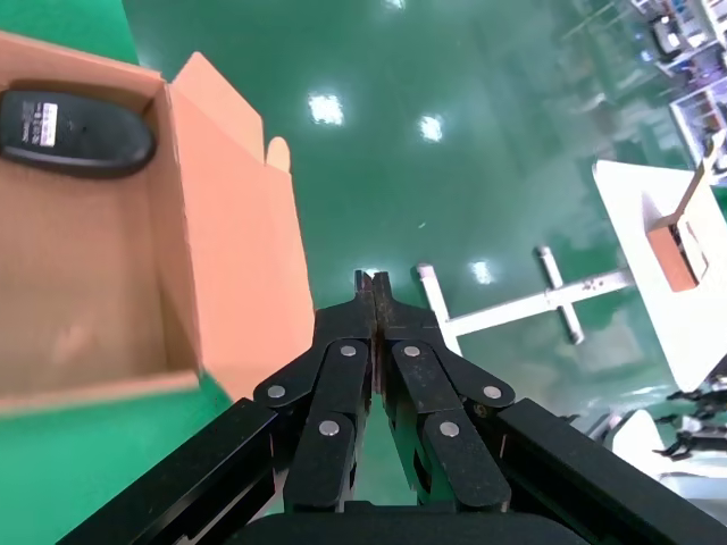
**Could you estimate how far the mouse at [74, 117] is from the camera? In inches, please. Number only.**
13.8

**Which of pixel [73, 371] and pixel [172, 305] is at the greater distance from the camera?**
pixel [172, 305]

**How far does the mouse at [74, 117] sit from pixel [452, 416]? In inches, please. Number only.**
14.7

